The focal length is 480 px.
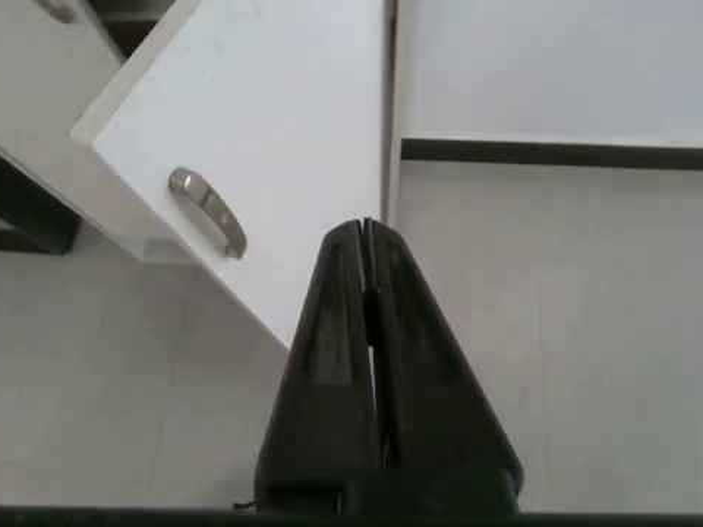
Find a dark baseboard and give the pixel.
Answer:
(595, 152)

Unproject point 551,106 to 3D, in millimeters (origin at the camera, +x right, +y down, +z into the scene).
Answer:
(317, -251, 775)

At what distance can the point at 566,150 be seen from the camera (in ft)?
2.69

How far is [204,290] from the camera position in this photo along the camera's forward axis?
31.44 inches

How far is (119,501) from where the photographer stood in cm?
71.8

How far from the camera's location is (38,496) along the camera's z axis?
72.9 cm

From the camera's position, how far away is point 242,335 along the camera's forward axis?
0.76 m

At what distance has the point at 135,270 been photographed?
32.17 inches

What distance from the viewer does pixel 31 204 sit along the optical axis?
2.364 ft

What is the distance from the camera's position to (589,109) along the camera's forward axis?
0.77 m

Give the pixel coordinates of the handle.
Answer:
(207,210)
